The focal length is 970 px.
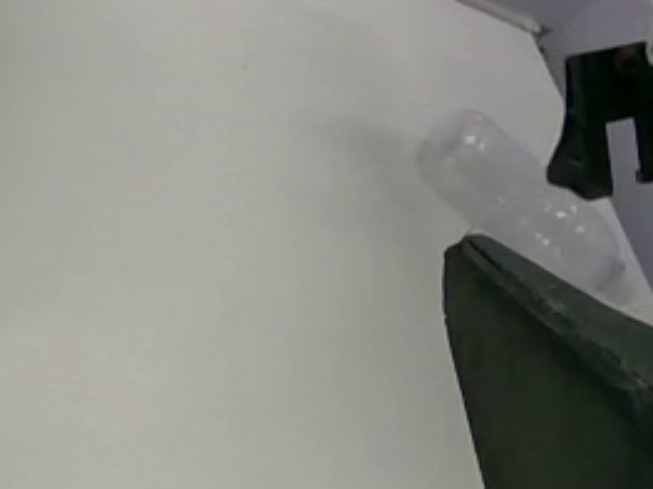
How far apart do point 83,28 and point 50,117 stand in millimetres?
88

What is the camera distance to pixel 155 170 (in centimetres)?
58.3

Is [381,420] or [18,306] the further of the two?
[381,420]

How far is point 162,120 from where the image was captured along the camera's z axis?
24.01 inches

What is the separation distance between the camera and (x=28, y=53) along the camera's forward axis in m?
0.559

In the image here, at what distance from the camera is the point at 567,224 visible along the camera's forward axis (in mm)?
800

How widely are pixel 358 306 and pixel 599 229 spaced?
0.267 m

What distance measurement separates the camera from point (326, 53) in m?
0.782

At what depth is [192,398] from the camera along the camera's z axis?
51.8 centimetres

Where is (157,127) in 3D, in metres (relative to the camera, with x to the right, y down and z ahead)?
(-0.107, -0.074, 0.604)

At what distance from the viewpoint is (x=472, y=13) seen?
39.73 inches

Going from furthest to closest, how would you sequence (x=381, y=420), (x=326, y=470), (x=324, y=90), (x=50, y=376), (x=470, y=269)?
(x=324, y=90) → (x=381, y=420) → (x=326, y=470) → (x=50, y=376) → (x=470, y=269)

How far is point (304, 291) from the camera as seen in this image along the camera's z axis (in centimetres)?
62.0

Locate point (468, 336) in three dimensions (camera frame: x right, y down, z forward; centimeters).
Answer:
(2.0, 1.3, 14.3)

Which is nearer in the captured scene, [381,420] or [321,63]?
[381,420]

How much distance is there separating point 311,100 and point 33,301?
12.53 inches

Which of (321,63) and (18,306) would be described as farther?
(321,63)

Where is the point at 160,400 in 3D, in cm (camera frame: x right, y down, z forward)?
(-8.6, 8.0, 50.3)

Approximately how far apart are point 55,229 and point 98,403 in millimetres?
97

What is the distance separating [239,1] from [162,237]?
0.842ft

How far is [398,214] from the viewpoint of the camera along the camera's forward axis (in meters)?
0.735

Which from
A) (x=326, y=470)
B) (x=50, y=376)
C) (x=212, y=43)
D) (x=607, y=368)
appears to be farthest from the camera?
(x=212, y=43)

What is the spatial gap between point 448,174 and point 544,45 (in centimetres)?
43.5
